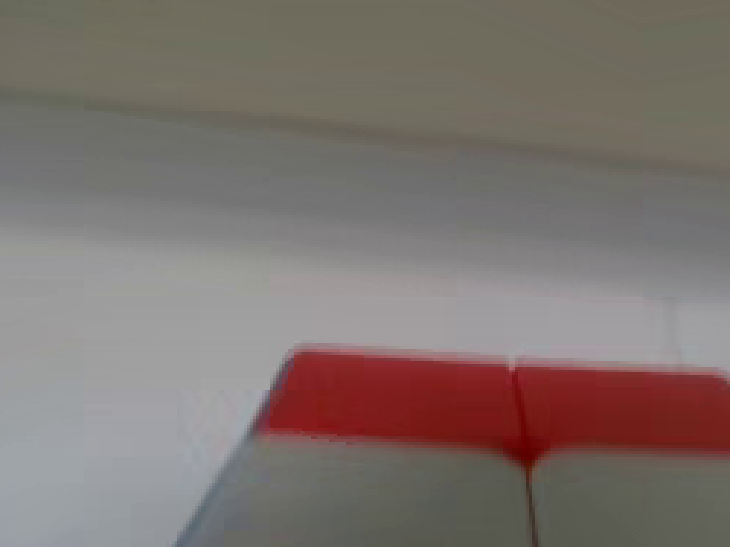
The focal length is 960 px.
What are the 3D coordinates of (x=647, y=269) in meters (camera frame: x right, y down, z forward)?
(0.088, -0.001, 0.288)

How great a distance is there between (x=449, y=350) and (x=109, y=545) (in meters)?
0.10

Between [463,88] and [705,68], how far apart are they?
0.253 ft

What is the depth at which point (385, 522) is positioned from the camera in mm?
79

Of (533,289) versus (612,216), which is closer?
(533,289)

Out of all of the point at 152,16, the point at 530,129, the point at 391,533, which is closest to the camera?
the point at 391,533

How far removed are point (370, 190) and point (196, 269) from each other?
0.06 m

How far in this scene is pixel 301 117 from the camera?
1.023 feet

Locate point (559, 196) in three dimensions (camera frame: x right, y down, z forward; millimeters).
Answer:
(65, -25, 309)

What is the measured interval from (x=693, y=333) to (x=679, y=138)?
7.5 cm

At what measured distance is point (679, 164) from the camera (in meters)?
0.32

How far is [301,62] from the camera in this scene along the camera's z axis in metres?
0.30

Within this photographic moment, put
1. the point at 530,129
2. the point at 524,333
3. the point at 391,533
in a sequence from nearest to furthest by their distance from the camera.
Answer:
the point at 391,533 → the point at 524,333 → the point at 530,129

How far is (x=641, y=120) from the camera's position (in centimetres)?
30.7

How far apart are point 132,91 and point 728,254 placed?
19.6 centimetres

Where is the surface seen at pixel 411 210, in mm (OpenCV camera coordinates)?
(15, -20, 297)

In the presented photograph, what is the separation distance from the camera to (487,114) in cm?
30.8

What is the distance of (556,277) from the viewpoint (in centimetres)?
28.2

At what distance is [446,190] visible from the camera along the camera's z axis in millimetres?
305

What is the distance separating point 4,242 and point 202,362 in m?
0.07

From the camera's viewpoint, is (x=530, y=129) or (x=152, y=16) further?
(x=530, y=129)

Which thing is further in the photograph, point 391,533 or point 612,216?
point 612,216

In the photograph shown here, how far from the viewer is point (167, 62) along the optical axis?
299 millimetres
